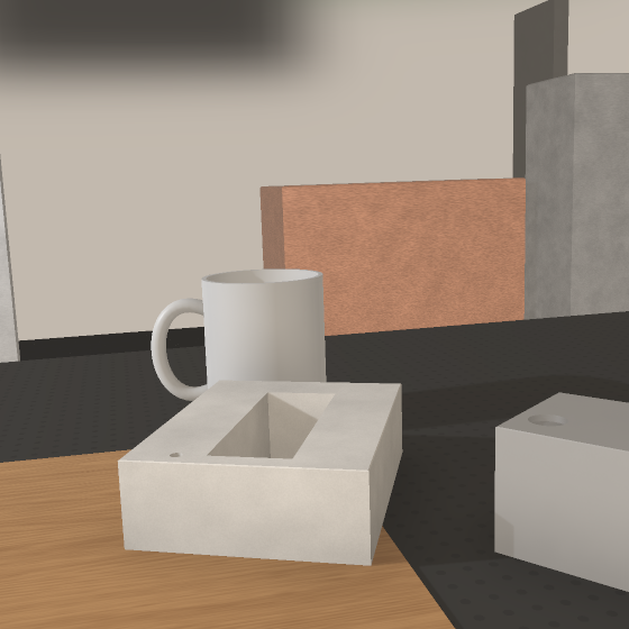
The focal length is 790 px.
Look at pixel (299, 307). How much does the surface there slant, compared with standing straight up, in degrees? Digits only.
0
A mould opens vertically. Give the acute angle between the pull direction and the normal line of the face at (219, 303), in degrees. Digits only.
90
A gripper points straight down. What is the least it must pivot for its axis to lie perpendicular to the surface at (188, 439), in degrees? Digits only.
0
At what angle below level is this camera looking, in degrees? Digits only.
10
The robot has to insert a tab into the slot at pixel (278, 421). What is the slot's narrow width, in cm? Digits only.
4.1
